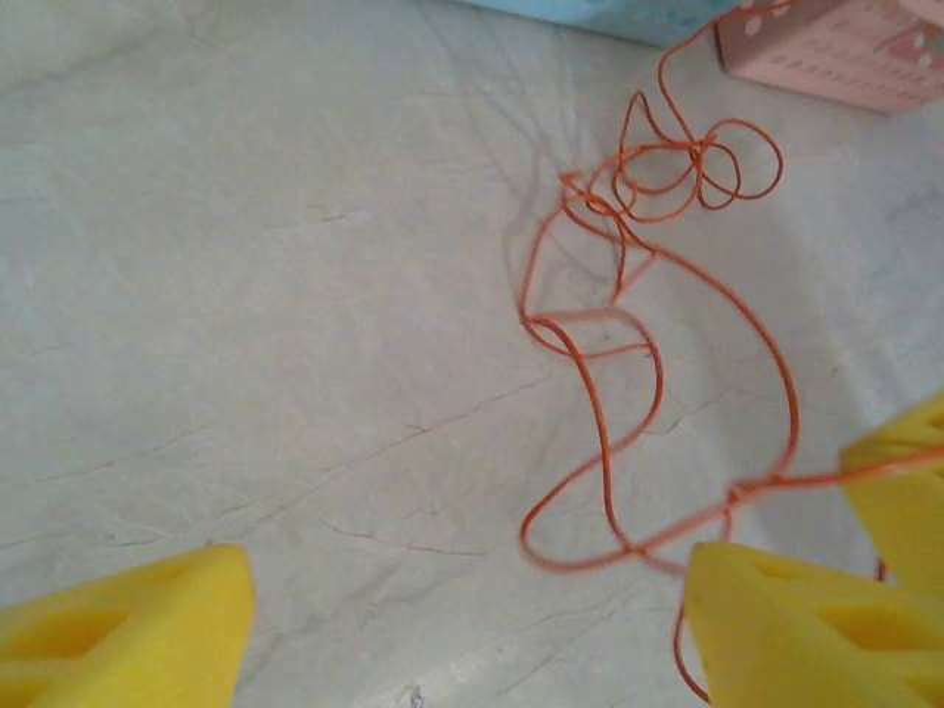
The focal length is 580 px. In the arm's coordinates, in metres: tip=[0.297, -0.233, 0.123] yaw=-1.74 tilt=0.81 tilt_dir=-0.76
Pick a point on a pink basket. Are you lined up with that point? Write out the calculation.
Pink basket: pixel (860, 52)
Going straight down, the gripper lands at: (299, 524)
Offset right in the picture ≈ 0.260 m
Offset up in the picture ≈ 0.228 m
Picture right, in the arm's axes = (cos(yaw), sin(yaw)) = (cos(-1.74), sin(-1.74)) = (-0.168, -0.986)
Picture up, in the arm's axes = (-sin(yaw), cos(yaw)) = (0.986, -0.168)
Move = offset right * picture right + offset up * picture up = 0.260 * (-0.168, -0.986) + 0.228 * (0.986, -0.168) = (0.181, -0.295) m
Target = tip + move = (0.297, -0.233) + (0.181, -0.295) = (0.478, -0.528) m
Length of the move = sqrt(0.181^2 + (-0.295)^2) = 0.346 m
Lined up (within 0.02 m)? 0.346 >= 0.02, so no
